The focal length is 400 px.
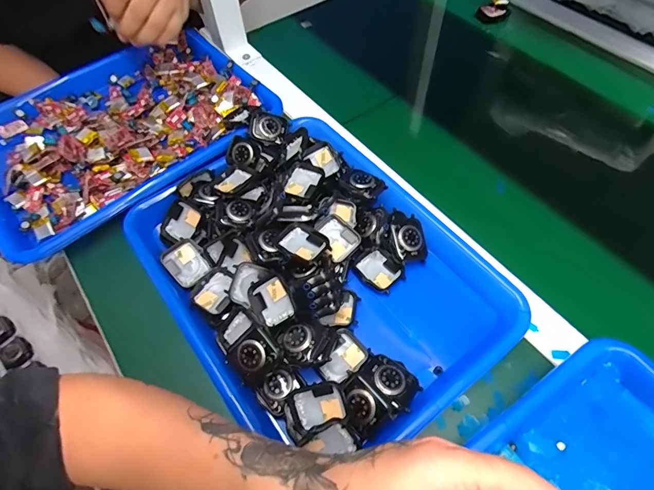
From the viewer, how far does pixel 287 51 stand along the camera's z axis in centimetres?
69.5

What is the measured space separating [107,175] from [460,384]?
418 millimetres

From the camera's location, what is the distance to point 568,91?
65.5 centimetres

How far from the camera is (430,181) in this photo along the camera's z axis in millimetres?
1085

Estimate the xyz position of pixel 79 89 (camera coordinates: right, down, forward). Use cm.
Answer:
(-32.5, -20.4, 52.7)

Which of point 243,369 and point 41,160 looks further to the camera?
point 41,160

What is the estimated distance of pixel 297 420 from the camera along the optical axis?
31.3cm

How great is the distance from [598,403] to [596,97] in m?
0.52

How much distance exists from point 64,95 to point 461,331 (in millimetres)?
571

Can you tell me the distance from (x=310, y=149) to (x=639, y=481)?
0.39 m

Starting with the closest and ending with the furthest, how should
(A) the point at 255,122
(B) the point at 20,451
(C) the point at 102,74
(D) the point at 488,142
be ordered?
(B) the point at 20,451, (A) the point at 255,122, (C) the point at 102,74, (D) the point at 488,142

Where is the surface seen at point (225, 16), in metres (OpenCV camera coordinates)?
(-0.138, -0.313, 0.548)

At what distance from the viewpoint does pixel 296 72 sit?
75.6 cm

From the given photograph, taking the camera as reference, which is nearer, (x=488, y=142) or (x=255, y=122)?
(x=255, y=122)

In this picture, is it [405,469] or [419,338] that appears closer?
[405,469]

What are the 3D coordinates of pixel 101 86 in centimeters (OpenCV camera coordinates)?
(-29.9, -21.1, 53.2)

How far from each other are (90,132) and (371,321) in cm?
38.6

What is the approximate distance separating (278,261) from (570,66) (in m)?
0.56

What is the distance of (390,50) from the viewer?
0.82 meters

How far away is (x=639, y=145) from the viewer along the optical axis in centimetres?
62.7

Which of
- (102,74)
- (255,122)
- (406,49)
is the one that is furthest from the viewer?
(406,49)

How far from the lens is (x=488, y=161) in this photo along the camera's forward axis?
1.02 metres

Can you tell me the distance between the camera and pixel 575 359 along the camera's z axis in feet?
1.03
